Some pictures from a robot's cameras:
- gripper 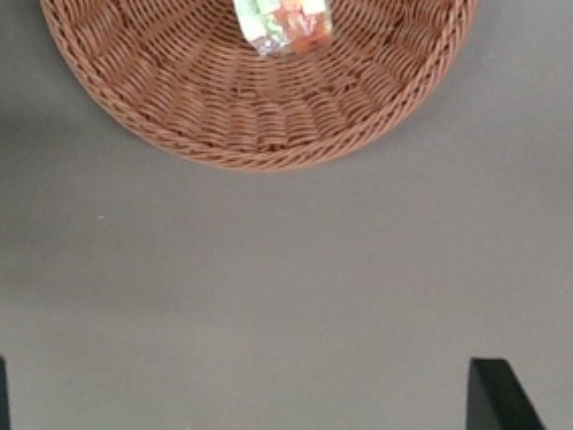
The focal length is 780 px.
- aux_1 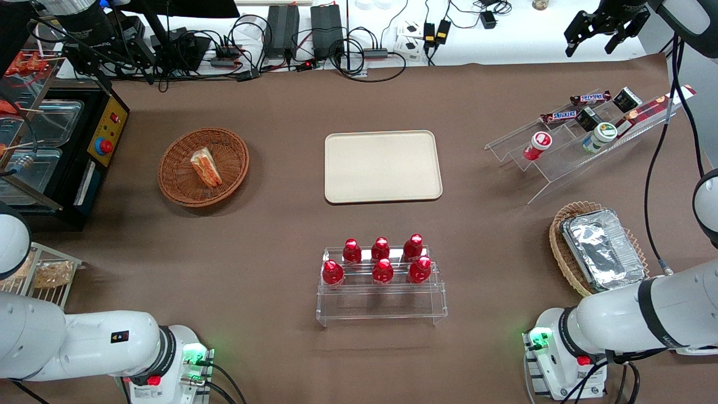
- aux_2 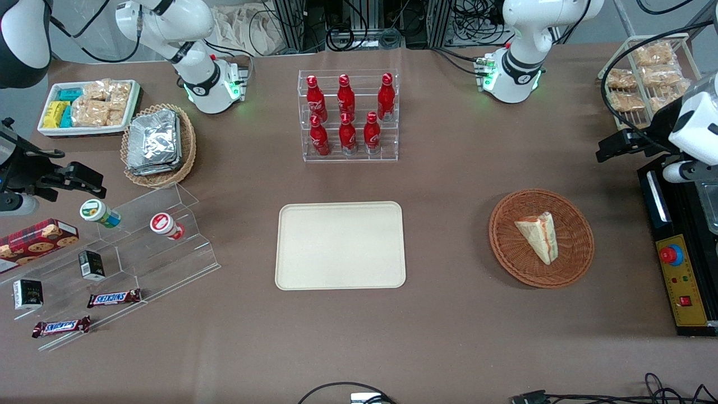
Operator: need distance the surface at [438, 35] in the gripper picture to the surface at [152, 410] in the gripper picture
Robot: 40.7 centimetres
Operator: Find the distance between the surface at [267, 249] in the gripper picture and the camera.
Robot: 63.9 centimetres
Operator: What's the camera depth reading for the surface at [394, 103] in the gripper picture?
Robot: 53.1 centimetres
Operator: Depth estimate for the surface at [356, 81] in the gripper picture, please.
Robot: 55.7 centimetres
